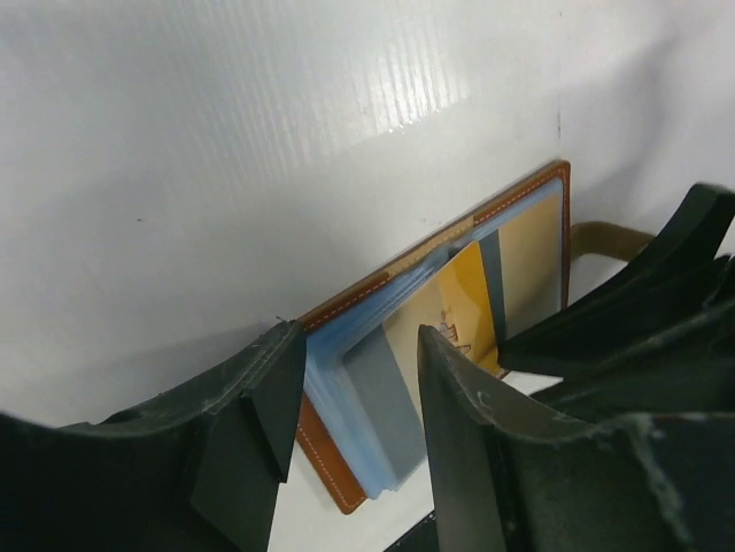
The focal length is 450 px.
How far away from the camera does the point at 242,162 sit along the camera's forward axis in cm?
12.5

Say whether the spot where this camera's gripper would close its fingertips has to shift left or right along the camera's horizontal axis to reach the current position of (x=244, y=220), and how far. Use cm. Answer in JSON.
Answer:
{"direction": "left", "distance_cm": 3.3}

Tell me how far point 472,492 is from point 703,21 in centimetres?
26.7

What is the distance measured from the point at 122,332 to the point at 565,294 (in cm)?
21.2

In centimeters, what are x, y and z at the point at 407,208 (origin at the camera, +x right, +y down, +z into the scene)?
(1.3, -2.6, 16.3)

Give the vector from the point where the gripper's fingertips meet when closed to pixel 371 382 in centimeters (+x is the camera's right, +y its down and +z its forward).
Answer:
(0.4, 2.4, 2.9)

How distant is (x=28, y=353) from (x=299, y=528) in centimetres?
14.0

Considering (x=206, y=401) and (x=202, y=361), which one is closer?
(x=206, y=401)

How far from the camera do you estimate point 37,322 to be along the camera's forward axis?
112 millimetres

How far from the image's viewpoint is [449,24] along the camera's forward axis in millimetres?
144

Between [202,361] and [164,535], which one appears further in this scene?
[202,361]

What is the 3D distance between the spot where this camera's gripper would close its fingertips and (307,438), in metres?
0.059

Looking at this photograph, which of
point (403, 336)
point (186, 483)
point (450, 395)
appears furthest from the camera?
point (403, 336)

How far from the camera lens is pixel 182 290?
0.129 meters

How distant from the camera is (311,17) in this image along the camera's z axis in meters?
0.120

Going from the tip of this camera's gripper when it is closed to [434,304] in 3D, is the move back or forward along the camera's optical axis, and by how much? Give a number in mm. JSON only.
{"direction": "forward", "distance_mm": 34}

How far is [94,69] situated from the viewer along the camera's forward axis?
0.099m

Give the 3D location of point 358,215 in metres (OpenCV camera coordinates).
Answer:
(-0.005, -0.022, 0.153)

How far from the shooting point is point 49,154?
0.330 feet

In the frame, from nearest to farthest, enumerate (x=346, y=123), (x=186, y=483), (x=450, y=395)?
(x=186, y=483) → (x=450, y=395) → (x=346, y=123)

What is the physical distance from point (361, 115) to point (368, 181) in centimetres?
2.1

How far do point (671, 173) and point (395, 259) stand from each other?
0.199 m

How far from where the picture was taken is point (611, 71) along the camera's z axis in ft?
0.648

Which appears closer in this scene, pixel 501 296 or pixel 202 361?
pixel 202 361

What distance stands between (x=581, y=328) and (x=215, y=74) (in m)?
0.185

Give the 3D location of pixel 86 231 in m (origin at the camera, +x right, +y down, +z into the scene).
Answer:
(-0.071, -0.012, 0.110)

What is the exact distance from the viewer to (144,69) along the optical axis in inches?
4.10
